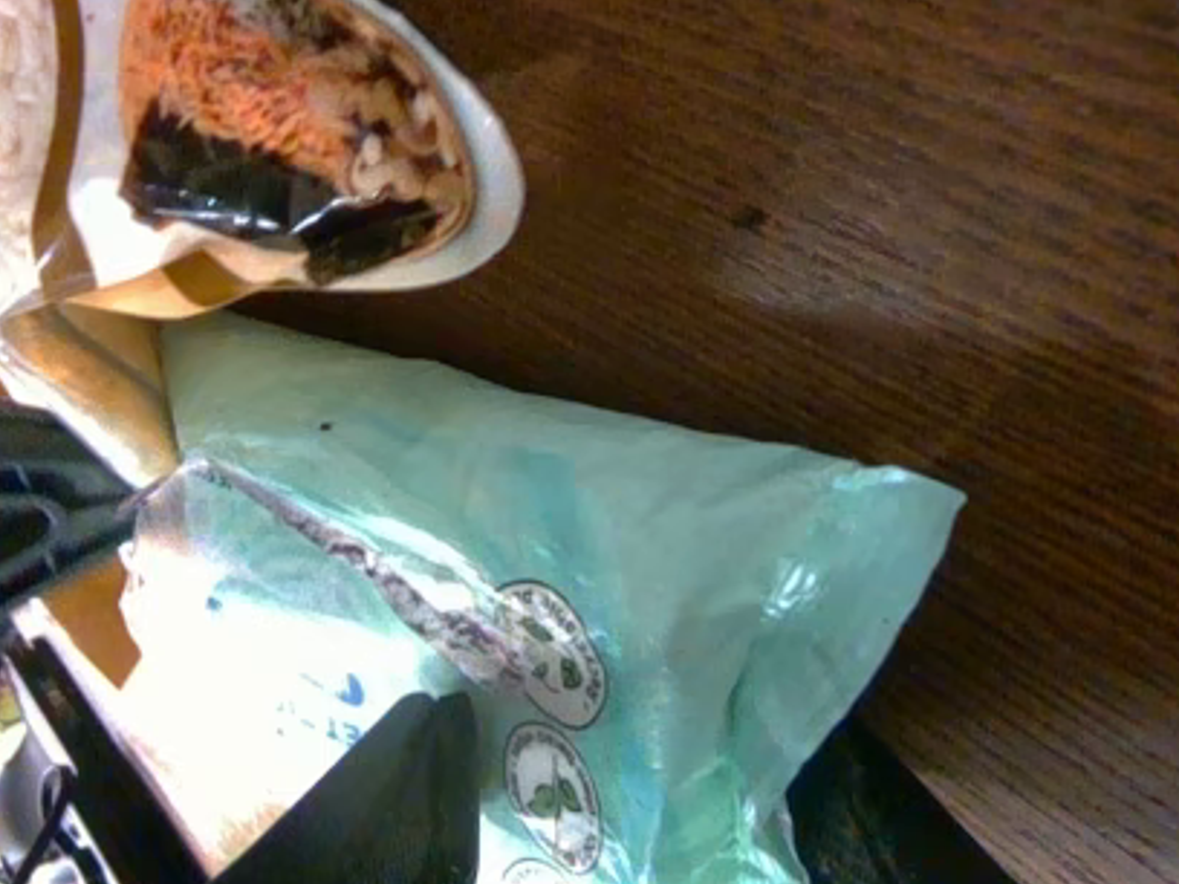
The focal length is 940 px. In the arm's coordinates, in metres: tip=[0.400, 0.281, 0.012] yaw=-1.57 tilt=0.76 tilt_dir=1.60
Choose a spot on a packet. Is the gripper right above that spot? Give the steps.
Packet: pixel (426, 533)
Spot straight below the gripper: (610, 748)
Gap right in the image ≈ -0.017 m
Gap up in the image ≈ 0.021 m
Image right, in the arm's axes = (cos(yaw), sin(yaw)) = (cos(-1.57), sin(-1.57)) = (0.001, -1.000)
Image up, in the arm's axes = (-sin(yaw), cos(yaw)) = (1.000, 0.001)
Move = gap right * image right + gap up * image up = -0.017 * (0.001, -1.000) + 0.021 * (1.000, 0.001) = (0.021, 0.017) m
Target = tip + move = (0.400, 0.281) + (0.021, 0.017) = (0.421, 0.298) m
Length of the move = sqrt(0.021^2 + 0.017^2) = 0.027 m
Lined up (within 0.02 m)? 0.027 >= 0.02, so no
